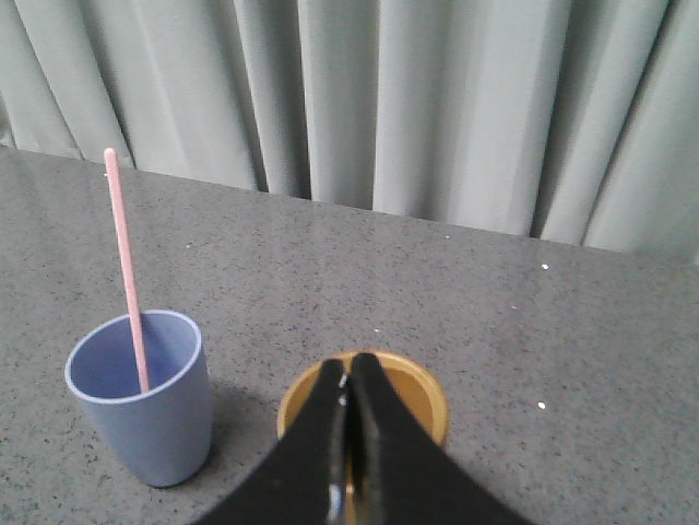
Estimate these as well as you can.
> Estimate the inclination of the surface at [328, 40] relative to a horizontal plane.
around 89 degrees
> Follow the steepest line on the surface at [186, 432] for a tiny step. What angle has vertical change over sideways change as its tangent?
around 80 degrees
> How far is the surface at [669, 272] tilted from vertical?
around 90 degrees
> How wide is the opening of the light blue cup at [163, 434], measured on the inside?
around 7.2 cm
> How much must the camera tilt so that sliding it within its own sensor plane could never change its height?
around 54 degrees
